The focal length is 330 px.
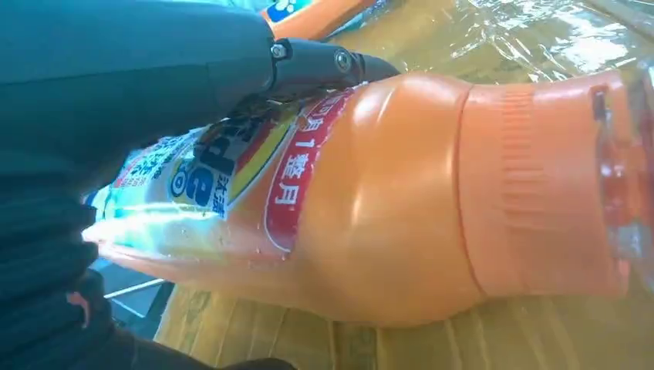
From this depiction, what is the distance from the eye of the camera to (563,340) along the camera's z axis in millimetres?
90

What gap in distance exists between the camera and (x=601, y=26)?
0.174m

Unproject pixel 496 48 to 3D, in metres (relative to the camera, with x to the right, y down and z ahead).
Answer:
(0.108, -0.091, 0.215)

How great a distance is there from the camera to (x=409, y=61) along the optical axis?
0.274m

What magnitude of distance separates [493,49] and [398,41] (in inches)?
4.93

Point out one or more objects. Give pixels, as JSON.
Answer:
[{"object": "bottle", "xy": [386, 193]}]

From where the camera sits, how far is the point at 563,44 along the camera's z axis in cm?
18.1

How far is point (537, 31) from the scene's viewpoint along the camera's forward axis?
0.204m

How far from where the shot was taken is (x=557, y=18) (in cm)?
20.2

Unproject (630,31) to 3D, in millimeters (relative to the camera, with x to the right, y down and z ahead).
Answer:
(147, -77, 161)

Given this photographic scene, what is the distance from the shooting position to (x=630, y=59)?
0.484 feet

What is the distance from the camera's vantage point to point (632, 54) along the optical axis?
149 millimetres
